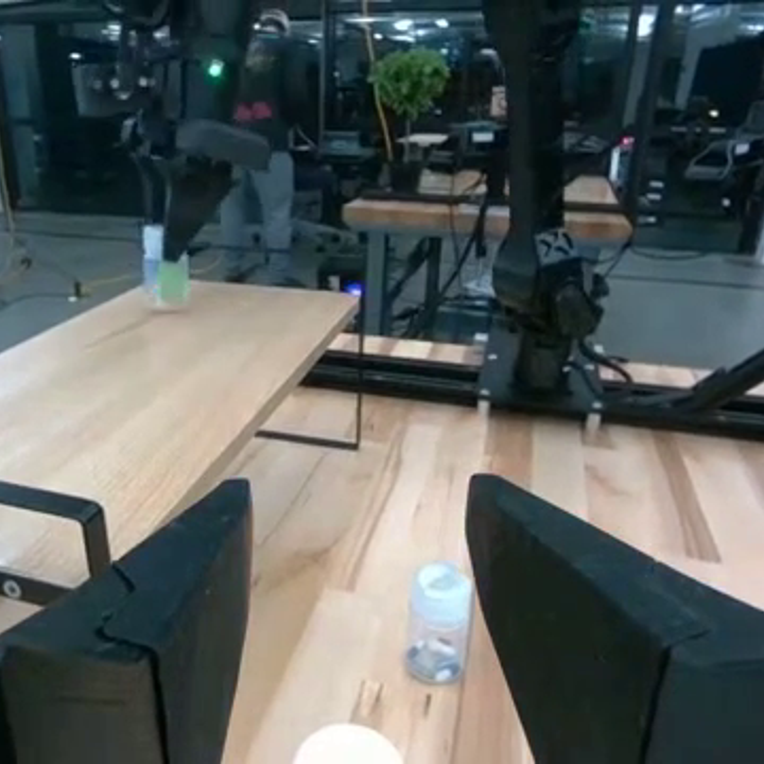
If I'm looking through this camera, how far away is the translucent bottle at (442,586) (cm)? 37.0cm
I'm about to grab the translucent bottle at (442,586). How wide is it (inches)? 1.2in
